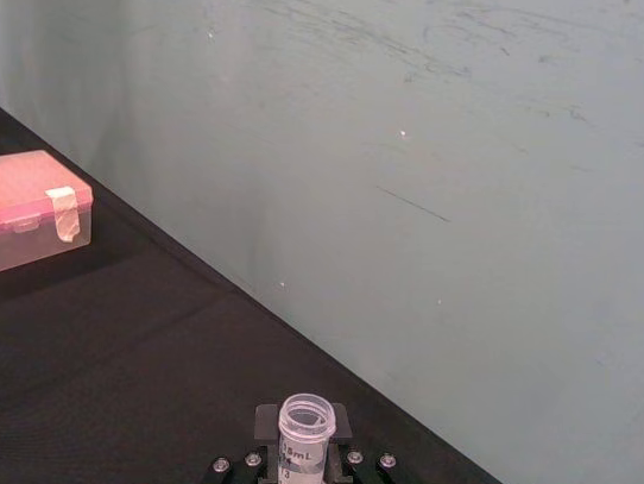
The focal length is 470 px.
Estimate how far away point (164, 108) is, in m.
0.94
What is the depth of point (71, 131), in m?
1.22
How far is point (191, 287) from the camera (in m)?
0.40
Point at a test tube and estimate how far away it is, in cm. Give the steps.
Location: (307, 415)
Opposite edges: (279, 454), (324, 454)
Span in the image = 324 − 279 = 45 px
Physical span ≈ 1.4 cm
Distance from the camera = focal length × physical span / span in the image = 470 × 1.4 / 45 = 14.6 cm
